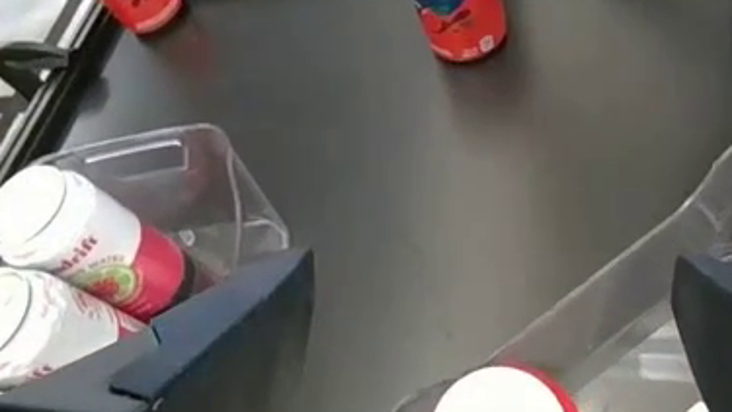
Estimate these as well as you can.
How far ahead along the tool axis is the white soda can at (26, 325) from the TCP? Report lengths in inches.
Something like 7.4 inches.

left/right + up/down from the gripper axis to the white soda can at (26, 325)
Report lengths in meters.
It's 0.230 meters to the left and 0.134 meters down in the gripper's frame.

